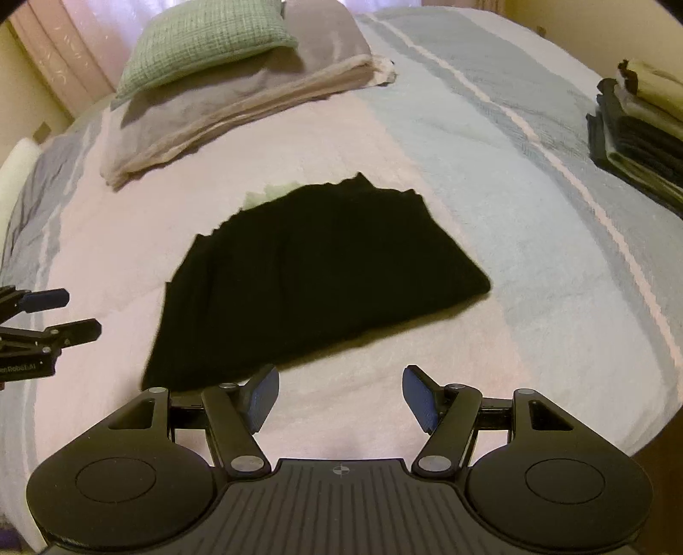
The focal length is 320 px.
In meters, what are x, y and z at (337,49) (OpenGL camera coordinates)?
(-0.021, 0.543, -0.549)

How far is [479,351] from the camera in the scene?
1.119 feet

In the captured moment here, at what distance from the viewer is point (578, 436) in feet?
0.186

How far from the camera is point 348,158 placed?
517 millimetres

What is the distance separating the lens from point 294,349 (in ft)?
1.215

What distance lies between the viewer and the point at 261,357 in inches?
14.61

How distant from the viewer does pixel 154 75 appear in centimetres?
46.1

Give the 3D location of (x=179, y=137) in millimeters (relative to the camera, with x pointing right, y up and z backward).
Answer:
(-384, 362, -594)

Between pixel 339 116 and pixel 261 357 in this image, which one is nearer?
pixel 261 357

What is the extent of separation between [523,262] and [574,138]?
38.1 cm

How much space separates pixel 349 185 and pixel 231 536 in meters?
0.493

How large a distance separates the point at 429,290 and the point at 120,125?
791 mm

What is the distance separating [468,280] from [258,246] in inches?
11.55

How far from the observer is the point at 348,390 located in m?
0.348

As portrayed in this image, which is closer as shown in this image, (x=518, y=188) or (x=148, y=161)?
(x=518, y=188)

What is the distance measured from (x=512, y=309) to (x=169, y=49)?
0.787 m

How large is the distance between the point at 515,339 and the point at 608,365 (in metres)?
0.142

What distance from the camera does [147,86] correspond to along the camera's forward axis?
47.5 centimetres

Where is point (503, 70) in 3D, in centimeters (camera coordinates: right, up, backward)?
(41.1, 58.8, -60.3)

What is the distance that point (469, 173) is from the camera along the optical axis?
46.3 centimetres

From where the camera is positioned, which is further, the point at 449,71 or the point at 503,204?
the point at 449,71
